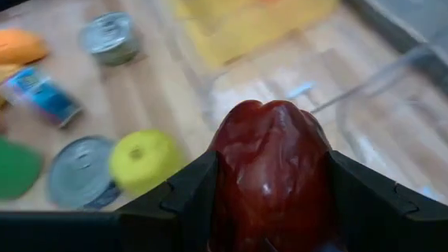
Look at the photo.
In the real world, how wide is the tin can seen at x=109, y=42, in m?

0.077 m

